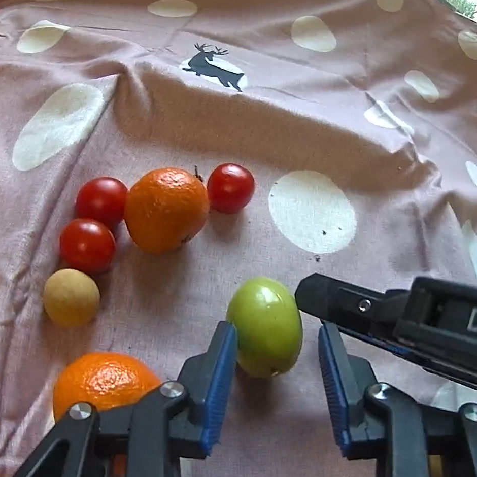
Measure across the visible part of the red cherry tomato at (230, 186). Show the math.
True span: about 2.8 cm
Opposite edges: (224, 212), (236, 164)
Span in the image = sqrt((236 - 224)^2 + (212 - 164)^2) = 49 px
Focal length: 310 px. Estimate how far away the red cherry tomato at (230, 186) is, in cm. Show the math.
Distance from the camera = focal length * true span / span in the image = 310 * 2.8 / 49 = 17.7 cm
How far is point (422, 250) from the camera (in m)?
0.219
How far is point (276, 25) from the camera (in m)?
0.322
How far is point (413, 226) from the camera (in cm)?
22.6
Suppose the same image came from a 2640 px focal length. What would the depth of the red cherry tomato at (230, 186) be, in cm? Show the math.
Distance from the camera = focal length * true span / span in the image = 2640 * 2.8 / 49 = 150.9 cm
